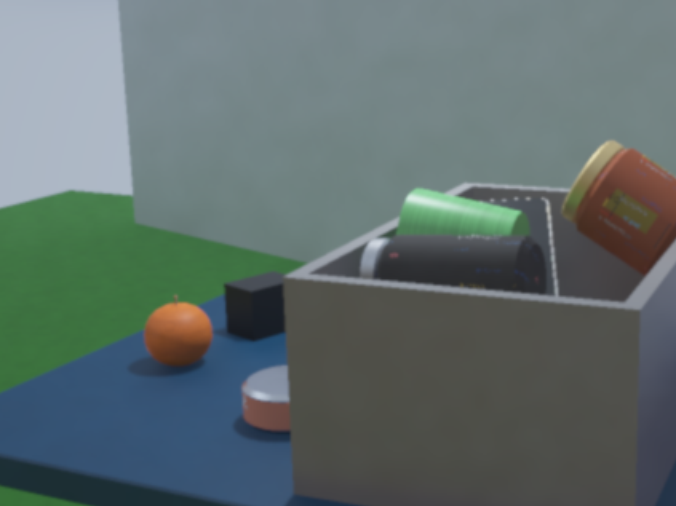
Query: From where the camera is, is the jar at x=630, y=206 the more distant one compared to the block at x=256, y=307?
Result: nope
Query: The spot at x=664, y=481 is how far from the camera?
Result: Around 86.9 centimeters.
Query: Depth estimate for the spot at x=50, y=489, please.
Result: Its depth is about 97.6 centimeters.
